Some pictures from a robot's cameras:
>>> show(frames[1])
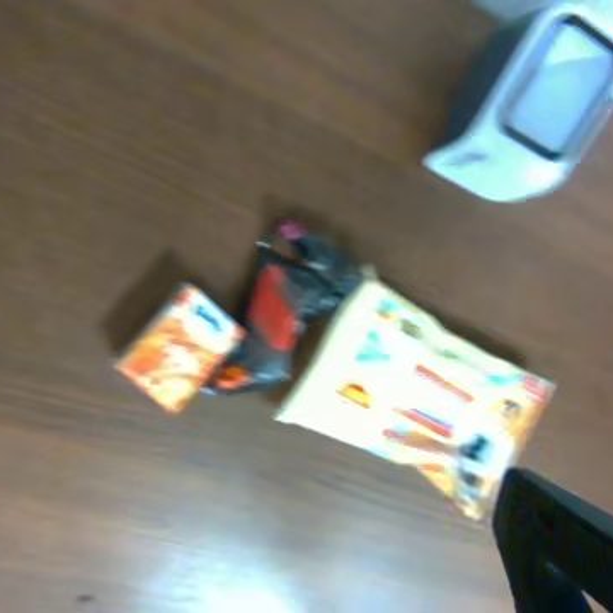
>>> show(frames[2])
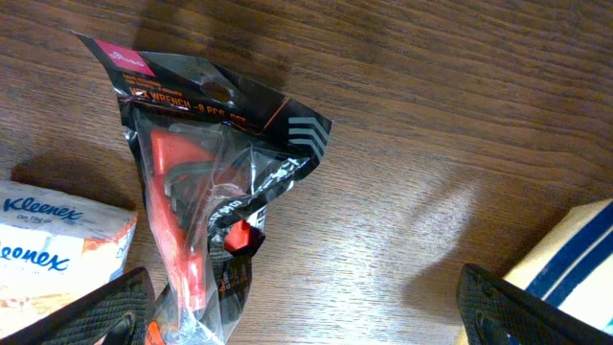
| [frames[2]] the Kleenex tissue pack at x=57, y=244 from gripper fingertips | 3.6 in |
